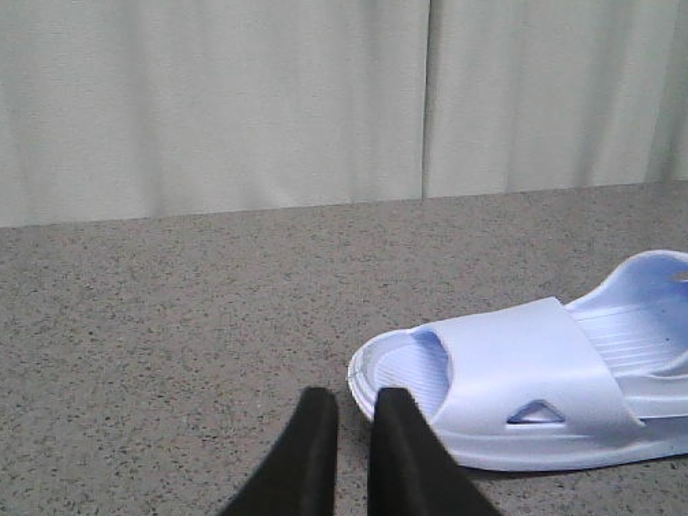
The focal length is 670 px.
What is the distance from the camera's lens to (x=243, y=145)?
1.937 feet

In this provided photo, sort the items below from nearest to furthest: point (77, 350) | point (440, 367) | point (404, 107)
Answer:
point (440, 367)
point (77, 350)
point (404, 107)

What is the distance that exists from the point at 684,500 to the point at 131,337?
326 mm

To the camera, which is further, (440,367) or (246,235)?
(246,235)

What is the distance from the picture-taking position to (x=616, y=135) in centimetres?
69.2

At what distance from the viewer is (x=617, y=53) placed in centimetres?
65.7

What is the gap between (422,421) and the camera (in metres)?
0.100

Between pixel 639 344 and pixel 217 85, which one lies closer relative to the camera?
pixel 639 344

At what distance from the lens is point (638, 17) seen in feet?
2.106

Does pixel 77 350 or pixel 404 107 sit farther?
pixel 404 107

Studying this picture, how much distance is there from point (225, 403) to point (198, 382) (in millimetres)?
25

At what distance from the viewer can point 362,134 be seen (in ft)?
2.015

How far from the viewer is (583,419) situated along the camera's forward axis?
1.041 feet

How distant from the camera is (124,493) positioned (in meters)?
0.324

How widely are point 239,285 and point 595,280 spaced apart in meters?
0.276

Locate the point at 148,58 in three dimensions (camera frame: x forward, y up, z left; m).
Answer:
(0.538, 0.159, 0.156)

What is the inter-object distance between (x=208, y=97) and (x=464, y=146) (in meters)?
0.245

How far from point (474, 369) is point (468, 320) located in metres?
0.051

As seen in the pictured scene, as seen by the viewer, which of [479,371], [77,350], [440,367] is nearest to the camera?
[479,371]

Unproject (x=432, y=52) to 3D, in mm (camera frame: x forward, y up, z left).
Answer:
(599, 184, -79)

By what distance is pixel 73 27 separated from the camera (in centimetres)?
51.3

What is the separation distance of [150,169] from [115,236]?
65mm

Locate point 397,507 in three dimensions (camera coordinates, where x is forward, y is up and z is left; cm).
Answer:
(8.3, -3.0, -0.7)
